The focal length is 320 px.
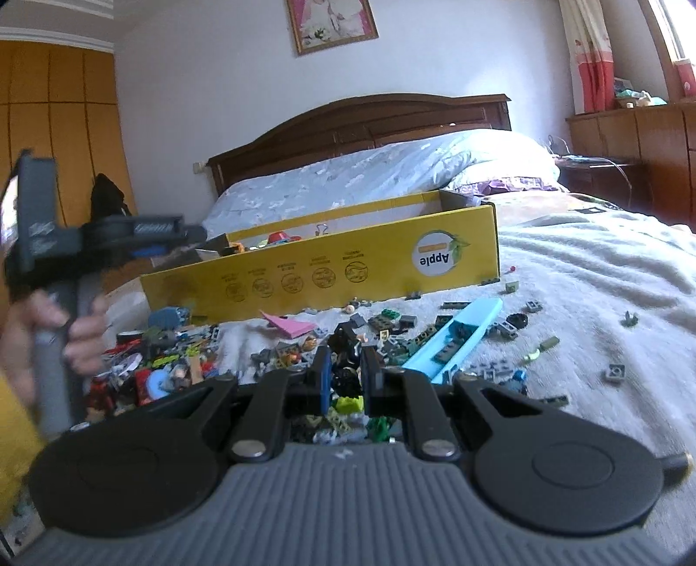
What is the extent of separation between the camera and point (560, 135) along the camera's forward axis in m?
1.745

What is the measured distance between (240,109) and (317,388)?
245.1 centimetres

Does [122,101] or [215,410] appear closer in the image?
[215,410]

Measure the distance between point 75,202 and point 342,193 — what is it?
205.0 cm

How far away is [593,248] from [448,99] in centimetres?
184.0

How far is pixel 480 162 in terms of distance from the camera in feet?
4.010

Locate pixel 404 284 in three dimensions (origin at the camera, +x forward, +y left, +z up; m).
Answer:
(0.387, -0.072, -0.009)

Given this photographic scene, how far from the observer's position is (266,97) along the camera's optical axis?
2010 millimetres

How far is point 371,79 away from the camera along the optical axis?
187.0cm

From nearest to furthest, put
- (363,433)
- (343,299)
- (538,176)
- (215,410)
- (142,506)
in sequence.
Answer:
1. (142,506)
2. (215,410)
3. (363,433)
4. (343,299)
5. (538,176)

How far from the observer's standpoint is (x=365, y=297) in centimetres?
39.6

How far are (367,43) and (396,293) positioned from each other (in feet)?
6.957

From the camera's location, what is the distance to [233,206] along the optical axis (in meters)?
1.700

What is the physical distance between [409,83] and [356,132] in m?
0.498

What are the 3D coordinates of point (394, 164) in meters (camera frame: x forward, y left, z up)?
(1.450, -0.233, 0.526)

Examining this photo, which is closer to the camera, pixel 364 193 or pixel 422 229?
pixel 422 229

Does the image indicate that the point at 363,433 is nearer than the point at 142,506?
No

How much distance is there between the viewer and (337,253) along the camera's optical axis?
38.0cm

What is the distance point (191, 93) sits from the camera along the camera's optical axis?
2.059 metres

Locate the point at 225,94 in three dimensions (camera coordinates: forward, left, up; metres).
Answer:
(2.035, 0.889, 1.359)

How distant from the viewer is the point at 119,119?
219.4 centimetres

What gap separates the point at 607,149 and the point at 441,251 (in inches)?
73.41

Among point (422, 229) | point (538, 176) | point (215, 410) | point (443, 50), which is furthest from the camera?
point (443, 50)
